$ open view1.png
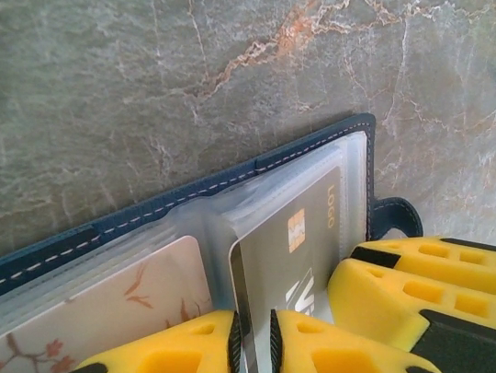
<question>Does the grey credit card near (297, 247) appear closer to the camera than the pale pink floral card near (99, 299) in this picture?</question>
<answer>no</answer>
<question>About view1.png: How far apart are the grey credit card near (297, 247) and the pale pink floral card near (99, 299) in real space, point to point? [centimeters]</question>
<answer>It comes to 5.4 centimetres.</answer>
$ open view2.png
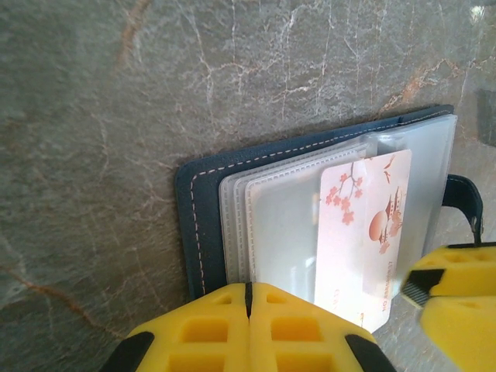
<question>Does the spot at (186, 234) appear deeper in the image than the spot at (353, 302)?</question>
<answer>no</answer>
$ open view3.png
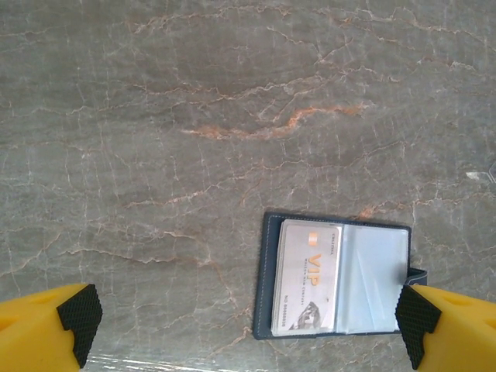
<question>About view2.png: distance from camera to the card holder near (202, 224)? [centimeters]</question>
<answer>About 8.1 centimetres from the camera.</answer>
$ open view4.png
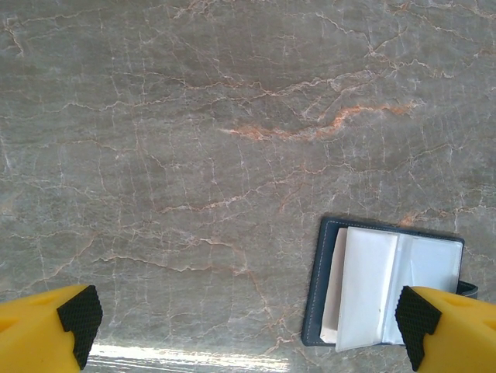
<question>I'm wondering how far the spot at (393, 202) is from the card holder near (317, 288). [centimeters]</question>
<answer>I'd say 10.2 centimetres.</answer>
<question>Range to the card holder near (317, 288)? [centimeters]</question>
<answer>Roughly 24.2 centimetres from the viewpoint.</answer>
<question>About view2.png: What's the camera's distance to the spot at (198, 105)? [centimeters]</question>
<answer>About 7.4 centimetres.</answer>
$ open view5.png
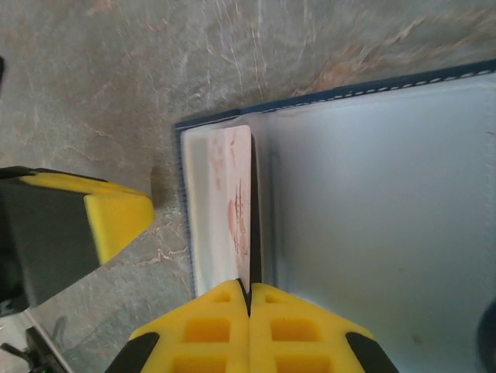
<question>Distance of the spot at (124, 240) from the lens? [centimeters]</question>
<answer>Looks like 15.8 centimetres.</answer>
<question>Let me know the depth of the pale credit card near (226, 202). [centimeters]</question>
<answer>That's 13.6 centimetres.</answer>
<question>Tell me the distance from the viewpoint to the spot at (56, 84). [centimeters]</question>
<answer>Around 25.1 centimetres.</answer>
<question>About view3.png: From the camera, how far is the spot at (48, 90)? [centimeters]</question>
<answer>That's 20.7 centimetres.</answer>
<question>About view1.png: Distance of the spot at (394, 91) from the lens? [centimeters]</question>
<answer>Depth: 14.3 centimetres.</answer>
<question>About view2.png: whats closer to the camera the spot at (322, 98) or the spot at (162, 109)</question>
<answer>The spot at (162, 109) is closer.</answer>
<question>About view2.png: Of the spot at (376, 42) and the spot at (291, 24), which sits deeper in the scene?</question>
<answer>The spot at (376, 42) lies farther out.</answer>
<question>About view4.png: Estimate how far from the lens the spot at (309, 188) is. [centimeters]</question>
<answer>Around 24.1 centimetres.</answer>
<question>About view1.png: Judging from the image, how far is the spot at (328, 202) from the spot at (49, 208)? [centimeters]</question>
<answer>Close to 7.6 centimetres.</answer>
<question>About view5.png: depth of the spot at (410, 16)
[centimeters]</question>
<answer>Depth: 9.0 centimetres.</answer>
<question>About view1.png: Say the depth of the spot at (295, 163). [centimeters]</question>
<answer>The depth is 10.4 centimetres.</answer>
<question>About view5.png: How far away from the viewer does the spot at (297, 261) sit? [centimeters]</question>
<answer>That's 13.1 centimetres.</answer>
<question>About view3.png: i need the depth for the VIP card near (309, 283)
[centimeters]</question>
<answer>25.6 centimetres.</answer>
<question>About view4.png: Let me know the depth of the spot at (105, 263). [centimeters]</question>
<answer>19.7 centimetres from the camera.</answer>
